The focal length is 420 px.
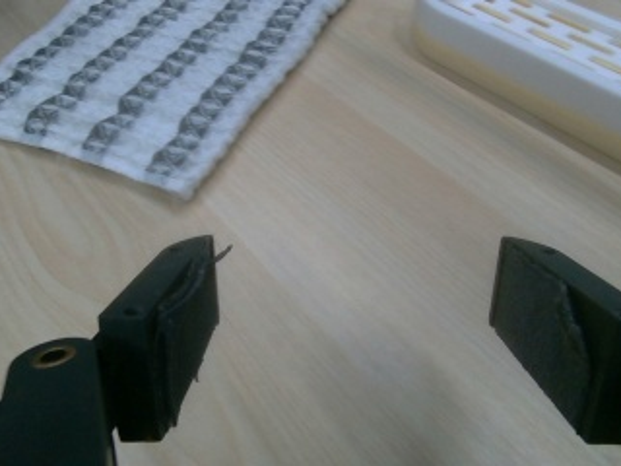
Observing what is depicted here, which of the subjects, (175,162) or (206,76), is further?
(206,76)

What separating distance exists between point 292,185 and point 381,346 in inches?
2.87

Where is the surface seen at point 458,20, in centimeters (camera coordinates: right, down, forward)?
(6.6, -9.5, 18.7)

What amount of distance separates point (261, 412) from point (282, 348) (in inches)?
0.80

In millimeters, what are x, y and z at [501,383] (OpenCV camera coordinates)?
(58, 46, 128)

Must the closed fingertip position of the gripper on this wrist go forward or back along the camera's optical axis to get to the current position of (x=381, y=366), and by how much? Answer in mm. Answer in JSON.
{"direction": "forward", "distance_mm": 20}

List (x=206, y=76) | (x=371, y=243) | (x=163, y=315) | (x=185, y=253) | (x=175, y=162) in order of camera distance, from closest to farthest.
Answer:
(x=163, y=315)
(x=185, y=253)
(x=371, y=243)
(x=175, y=162)
(x=206, y=76)

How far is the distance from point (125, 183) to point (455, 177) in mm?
136

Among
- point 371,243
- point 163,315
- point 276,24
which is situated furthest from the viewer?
point 276,24

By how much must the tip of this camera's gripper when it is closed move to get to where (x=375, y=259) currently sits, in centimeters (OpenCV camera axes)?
(1.3, 0.3, 4.0)

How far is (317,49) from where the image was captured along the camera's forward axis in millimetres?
218

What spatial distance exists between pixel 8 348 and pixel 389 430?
12.7cm

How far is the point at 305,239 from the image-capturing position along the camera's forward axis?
0.158 metres

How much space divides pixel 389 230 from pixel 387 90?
79 mm

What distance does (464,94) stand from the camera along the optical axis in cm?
19.6

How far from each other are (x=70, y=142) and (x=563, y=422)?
21.3 centimetres

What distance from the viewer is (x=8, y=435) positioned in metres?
0.049

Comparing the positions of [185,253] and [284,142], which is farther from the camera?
[284,142]

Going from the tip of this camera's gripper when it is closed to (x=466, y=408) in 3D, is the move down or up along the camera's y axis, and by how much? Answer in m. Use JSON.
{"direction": "down", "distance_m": 0.046}

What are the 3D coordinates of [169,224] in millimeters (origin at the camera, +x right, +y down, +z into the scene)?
(-55, -3, 165)

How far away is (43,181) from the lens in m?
0.180

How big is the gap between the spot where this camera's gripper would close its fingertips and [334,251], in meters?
0.042

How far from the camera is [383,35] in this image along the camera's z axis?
0.222 meters

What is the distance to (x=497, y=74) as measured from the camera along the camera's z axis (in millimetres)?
187

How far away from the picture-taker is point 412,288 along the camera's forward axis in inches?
5.73

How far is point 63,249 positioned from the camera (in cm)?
16.1

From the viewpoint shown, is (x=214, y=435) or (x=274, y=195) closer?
(x=214, y=435)
